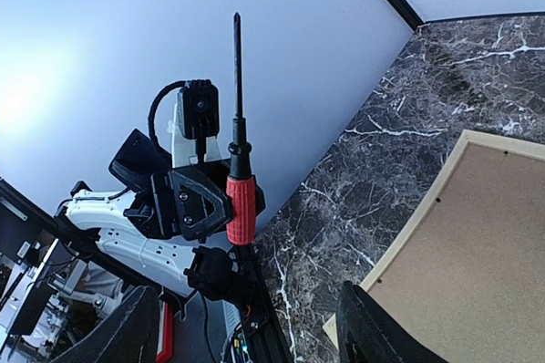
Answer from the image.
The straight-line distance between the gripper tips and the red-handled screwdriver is 12.3 centimetres.
